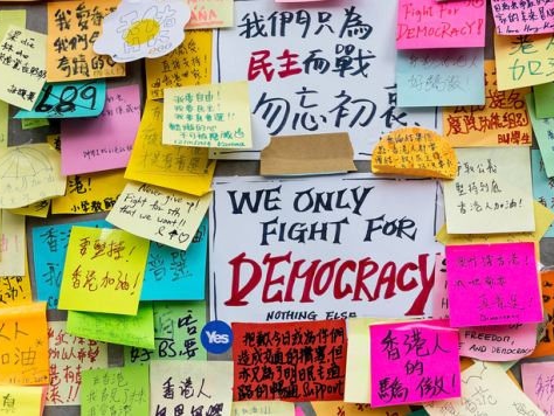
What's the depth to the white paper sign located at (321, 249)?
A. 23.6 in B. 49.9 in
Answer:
A. 23.6 in
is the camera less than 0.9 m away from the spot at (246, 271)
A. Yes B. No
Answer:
A. Yes
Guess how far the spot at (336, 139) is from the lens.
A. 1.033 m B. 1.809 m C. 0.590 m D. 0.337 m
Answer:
C. 0.590 m
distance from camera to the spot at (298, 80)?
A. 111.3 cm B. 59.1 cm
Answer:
B. 59.1 cm
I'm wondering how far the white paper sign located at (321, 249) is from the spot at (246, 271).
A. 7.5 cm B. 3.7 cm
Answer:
A. 7.5 cm
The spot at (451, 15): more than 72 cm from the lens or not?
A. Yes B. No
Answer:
B. No
